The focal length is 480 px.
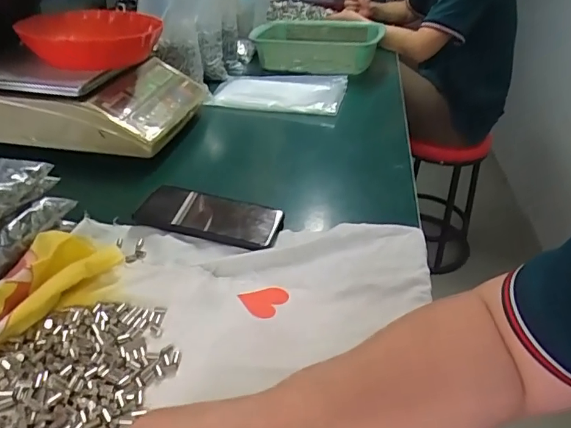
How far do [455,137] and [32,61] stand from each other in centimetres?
113.6

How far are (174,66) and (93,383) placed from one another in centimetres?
66.3

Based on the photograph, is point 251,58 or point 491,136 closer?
point 251,58

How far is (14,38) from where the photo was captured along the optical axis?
2.203 ft

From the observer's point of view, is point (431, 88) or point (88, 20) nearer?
point (88, 20)

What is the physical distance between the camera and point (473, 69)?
1.335 metres

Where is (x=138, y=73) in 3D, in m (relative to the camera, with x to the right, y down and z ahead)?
(-0.241, -0.230, 0.785)

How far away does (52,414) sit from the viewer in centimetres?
32.9

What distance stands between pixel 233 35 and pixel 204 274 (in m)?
0.815

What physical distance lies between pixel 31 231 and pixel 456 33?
3.708 feet

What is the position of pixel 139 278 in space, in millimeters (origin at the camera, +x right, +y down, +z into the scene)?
(-143, 64, 468)

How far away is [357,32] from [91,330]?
0.933 m

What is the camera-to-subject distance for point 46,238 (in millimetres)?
442

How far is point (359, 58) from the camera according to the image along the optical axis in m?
1.064

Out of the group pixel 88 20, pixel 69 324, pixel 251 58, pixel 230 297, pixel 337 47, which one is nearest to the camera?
pixel 69 324

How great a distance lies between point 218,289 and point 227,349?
0.249 feet

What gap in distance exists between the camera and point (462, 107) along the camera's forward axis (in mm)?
1391

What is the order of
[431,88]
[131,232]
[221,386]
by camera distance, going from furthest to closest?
[431,88] > [131,232] > [221,386]

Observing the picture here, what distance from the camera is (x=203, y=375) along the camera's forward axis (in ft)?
1.229

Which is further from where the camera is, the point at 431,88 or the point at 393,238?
the point at 431,88

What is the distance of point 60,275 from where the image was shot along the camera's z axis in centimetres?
42.3

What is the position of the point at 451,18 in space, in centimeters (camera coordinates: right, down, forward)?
(41.6, -49.1, 120.2)

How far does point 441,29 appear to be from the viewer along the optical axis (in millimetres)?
1195
